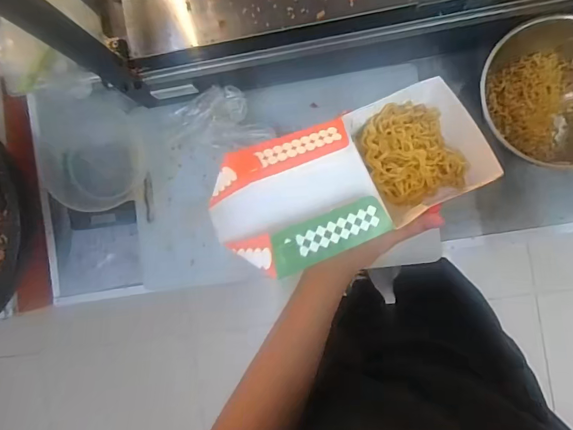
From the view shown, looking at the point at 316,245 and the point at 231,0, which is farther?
the point at 231,0

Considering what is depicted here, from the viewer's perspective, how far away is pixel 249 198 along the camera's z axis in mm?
324

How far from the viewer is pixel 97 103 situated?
61.6 cm

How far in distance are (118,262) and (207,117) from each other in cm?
26.9

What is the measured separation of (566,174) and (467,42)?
8.79 inches

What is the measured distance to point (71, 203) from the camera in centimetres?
63.8

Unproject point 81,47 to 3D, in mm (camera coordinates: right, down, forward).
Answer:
(-220, -179, 445)

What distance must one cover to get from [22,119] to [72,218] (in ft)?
0.57

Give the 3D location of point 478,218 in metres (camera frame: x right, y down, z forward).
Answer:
(0.269, 0.005, 0.575)

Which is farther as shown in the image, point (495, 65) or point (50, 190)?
point (50, 190)

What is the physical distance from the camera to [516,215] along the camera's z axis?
573 mm

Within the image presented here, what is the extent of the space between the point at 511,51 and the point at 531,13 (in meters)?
0.06

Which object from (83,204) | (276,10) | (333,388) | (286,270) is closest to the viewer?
(286,270)

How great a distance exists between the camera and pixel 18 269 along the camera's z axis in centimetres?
63.8

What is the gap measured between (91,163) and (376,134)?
0.46 metres

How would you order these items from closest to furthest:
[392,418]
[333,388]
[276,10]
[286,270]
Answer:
[286,270]
[392,418]
[333,388]
[276,10]

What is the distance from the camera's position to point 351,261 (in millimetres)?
403

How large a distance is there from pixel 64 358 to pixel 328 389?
1.23 meters

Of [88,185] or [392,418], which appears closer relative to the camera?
[392,418]

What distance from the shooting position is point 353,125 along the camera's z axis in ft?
1.26

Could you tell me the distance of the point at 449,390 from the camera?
1.369ft

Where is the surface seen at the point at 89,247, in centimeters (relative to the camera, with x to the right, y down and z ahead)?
(-30.7, 5.1, 64.7)

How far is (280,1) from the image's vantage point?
502mm
